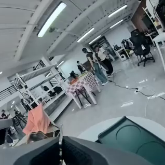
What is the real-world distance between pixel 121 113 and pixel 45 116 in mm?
1694

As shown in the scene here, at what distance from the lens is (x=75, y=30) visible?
390.3 cm

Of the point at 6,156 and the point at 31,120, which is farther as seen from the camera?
the point at 31,120

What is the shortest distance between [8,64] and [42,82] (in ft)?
4.745

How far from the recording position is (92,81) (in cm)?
235.0

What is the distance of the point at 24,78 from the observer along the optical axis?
2185 mm

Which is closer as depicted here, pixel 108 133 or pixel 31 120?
pixel 108 133

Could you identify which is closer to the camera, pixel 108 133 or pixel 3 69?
pixel 108 133

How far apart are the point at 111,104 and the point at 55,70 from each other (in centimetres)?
297.8

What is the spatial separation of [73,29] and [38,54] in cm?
211.9

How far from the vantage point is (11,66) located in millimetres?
2192

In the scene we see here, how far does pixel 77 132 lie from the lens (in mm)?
1384

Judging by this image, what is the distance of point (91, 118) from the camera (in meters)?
1.622

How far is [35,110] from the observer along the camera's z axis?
1.801 meters

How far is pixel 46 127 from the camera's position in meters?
1.528

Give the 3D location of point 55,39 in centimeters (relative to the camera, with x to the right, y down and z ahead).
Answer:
(-117.8, -213.4, 351.0)

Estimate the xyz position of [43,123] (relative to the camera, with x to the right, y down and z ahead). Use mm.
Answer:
(-865, 926, 1455)
